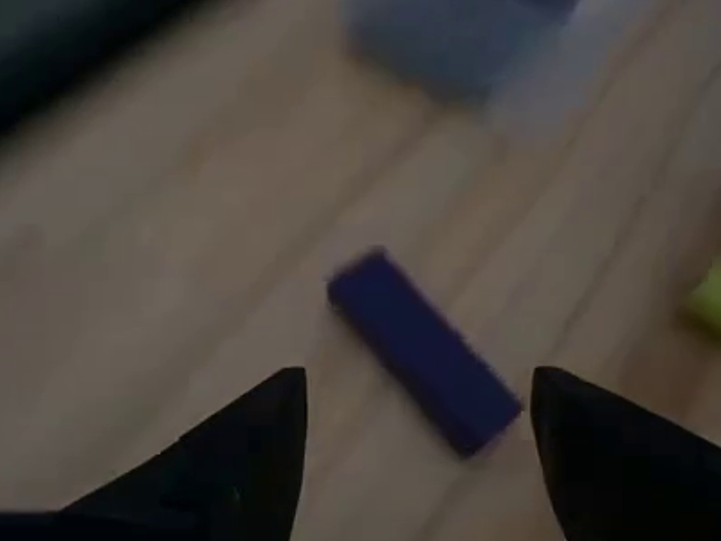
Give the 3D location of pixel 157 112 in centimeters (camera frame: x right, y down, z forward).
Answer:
(-8.9, -6.9, 25.8)

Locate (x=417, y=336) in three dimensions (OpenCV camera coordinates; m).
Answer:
(0.019, 0.022, 0.193)

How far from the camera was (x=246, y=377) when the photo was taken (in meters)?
0.198

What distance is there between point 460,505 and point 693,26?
0.910 feet

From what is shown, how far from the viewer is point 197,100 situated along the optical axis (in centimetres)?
26.3

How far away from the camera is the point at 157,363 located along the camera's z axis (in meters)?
0.200

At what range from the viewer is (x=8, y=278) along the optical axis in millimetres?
214

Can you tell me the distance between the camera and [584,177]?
0.821ft

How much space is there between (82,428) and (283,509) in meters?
0.128

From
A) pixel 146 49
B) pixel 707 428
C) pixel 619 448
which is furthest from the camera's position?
pixel 146 49

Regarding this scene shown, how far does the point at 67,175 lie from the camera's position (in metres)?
0.239

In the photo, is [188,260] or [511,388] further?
[188,260]

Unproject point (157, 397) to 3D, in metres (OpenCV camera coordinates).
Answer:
(-0.068, 0.043, 0.194)

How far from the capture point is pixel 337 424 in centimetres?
19.1

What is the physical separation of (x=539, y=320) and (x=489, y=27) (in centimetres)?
11.5

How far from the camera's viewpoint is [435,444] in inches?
7.46

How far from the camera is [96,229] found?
226 millimetres

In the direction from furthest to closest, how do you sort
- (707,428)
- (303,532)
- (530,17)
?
(530,17), (707,428), (303,532)

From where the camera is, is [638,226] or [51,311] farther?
[638,226]

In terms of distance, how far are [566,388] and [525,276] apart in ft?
0.447

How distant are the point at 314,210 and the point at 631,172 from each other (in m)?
0.139

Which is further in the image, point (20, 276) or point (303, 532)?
point (20, 276)

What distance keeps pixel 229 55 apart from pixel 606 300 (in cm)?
20.0
